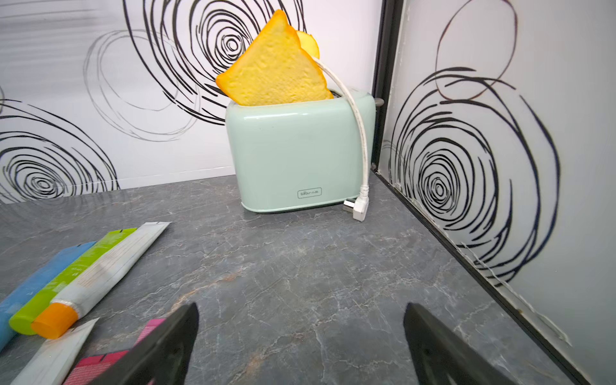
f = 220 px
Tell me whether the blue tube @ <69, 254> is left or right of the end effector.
Left
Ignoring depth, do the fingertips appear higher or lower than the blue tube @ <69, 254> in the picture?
Lower
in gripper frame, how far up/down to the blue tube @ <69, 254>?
121 millimeters down
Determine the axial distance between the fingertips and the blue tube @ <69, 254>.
168 millimeters
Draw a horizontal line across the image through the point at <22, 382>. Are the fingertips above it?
Yes
